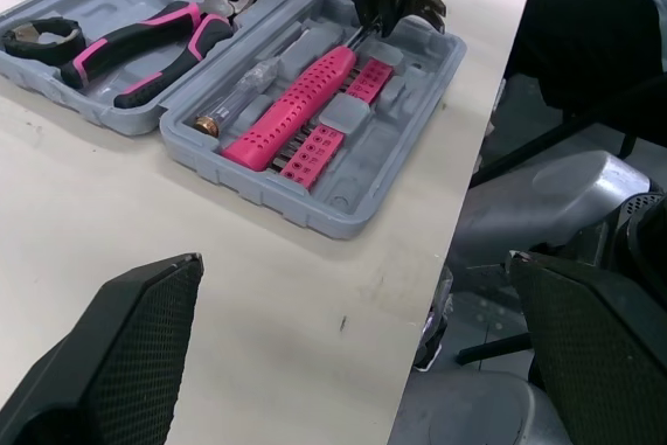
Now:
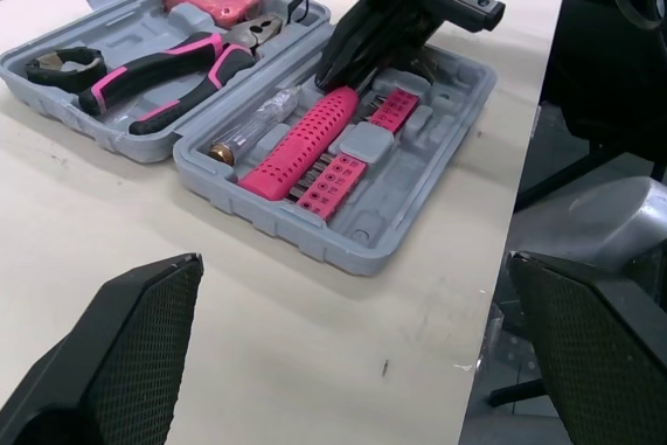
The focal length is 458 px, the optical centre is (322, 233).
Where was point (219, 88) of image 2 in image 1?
[199, 59]
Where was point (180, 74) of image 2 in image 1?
[159, 44]
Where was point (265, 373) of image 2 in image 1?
[257, 329]
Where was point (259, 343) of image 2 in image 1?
[250, 303]
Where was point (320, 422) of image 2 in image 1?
[308, 370]
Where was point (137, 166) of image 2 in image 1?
[123, 138]
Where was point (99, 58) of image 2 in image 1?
[77, 30]
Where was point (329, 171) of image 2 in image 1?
[310, 141]
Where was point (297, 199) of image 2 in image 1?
[280, 169]
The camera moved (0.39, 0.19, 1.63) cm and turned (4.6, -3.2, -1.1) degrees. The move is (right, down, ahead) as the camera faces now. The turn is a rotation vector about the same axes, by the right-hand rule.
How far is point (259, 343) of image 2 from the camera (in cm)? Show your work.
In image 1: (250, 303)
Lens distortion: small
With the camera's turn undone = (250, 303) rotated by (-4.6, 3.2, 1.1) degrees = (273, 339)
Disparity in x = 273 − 259 = 14 px
Pixels from centre = 273 − 322 = -49 px
Depth = (focal length × move right − pixels from centre × move ahead) ÷ disparity = (458 × 0.39 − (-49) × 1.63) ÷ 14 = (178.62 − (-79.87)) ÷ 14 = 258.49 ÷ 14 = 18.5 cm
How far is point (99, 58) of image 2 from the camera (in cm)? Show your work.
In image 1: (77, 30)
Lens distortion: small
With the camera's turn undone = (77, 30) rotated by (-4.6, 3.2, 1.1) degrees = (119, 73)
Disparity in x = 119 − 99 = 20 px
Pixels from centre = 119 − 322 = -203 px
Depth = (focal length × move right − pixels from centre × move ahead) ÷ disparity = (458 × 0.39 − (-203) × 1.63) ÷ 20 = (178.62 − (-330.89)) ÷ 20 = 509.51 ÷ 20 = 25.5 cm
